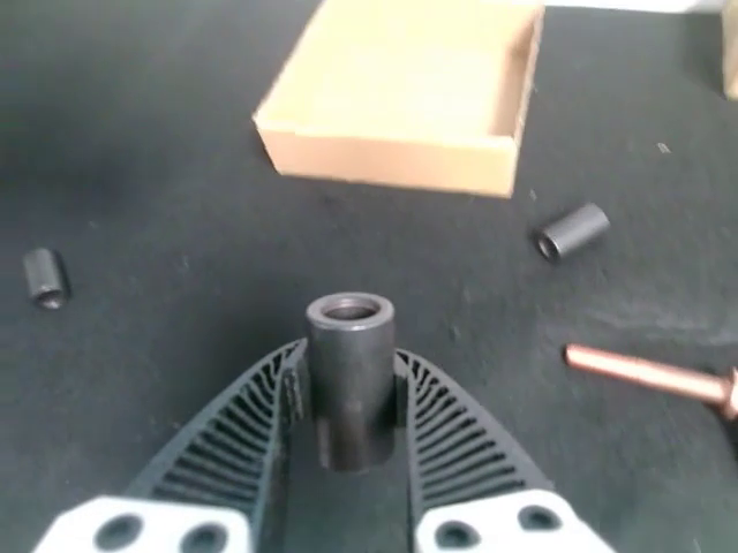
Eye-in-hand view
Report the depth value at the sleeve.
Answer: In this image, the depth of the sleeve is roughly 11.2 cm.
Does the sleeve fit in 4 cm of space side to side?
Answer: Yes.
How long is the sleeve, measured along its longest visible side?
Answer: The longest visible dimension of the sleeve is 4.1 cm.
